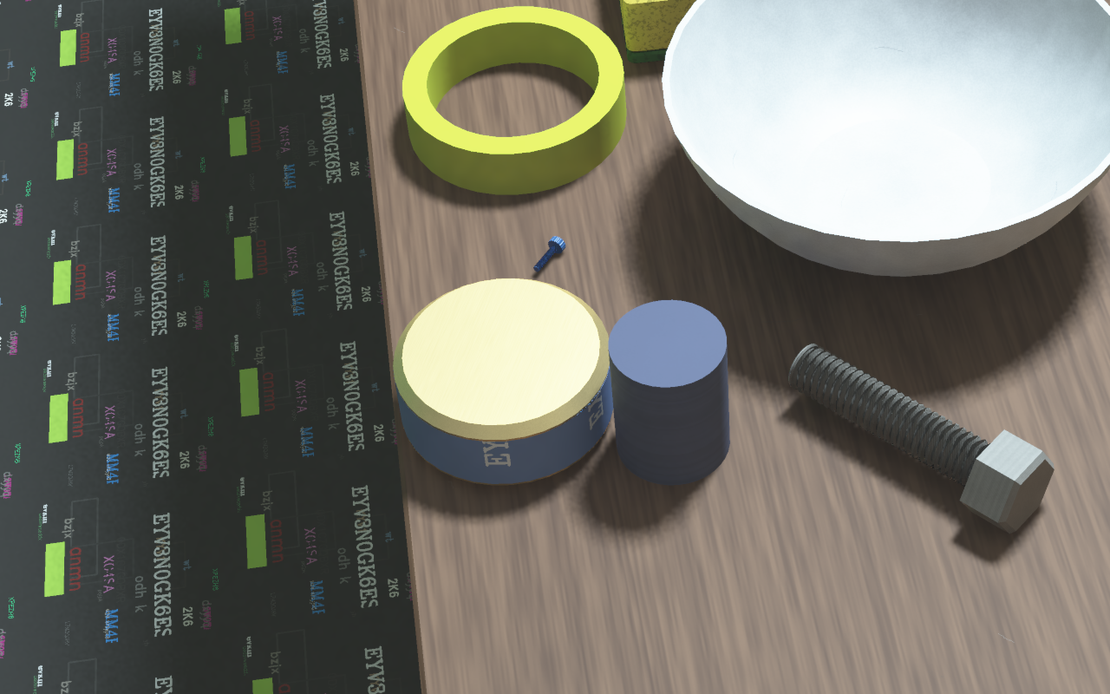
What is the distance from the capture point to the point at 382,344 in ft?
6.546

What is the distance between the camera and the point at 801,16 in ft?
3.527

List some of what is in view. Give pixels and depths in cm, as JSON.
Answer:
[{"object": "bolt", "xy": [554, 247], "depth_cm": 103.5}]

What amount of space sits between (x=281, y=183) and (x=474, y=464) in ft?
4.008

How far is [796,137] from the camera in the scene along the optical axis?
3.503ft

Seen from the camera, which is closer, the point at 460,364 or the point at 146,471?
the point at 460,364

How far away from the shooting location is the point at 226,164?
2155 millimetres

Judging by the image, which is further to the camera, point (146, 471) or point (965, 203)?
point (146, 471)

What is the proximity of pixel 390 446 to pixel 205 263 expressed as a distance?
0.269 m

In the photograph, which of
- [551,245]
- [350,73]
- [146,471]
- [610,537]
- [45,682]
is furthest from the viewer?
[350,73]

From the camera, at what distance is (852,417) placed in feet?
3.111

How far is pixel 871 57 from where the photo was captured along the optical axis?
3.550 ft

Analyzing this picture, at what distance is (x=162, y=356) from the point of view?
6.577 ft

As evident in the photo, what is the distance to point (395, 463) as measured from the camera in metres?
1.909

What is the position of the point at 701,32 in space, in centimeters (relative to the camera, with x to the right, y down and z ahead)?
(6.2, -13.3, 104.3)

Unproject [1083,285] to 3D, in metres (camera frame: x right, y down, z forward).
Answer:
(0.215, -0.025, 1.005)

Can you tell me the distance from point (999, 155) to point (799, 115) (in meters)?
0.088

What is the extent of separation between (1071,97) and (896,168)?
3.10 inches
